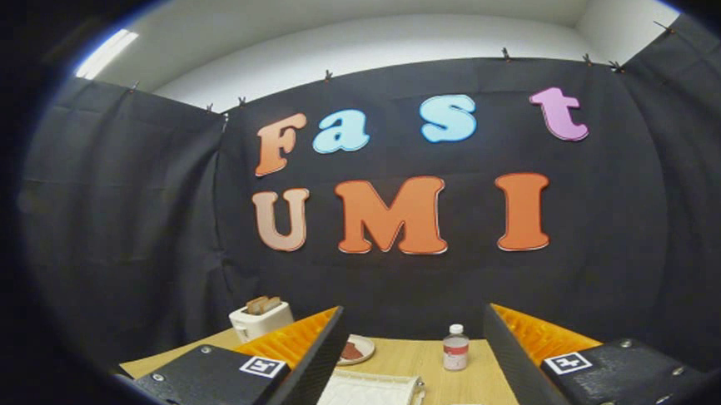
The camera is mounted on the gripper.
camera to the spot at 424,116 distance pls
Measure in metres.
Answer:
0.823
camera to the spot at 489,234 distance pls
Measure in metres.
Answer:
0.726
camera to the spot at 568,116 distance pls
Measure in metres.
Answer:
0.644
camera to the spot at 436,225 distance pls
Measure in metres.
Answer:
0.787
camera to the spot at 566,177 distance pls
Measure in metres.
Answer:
0.642
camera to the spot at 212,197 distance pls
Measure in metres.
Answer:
1.221
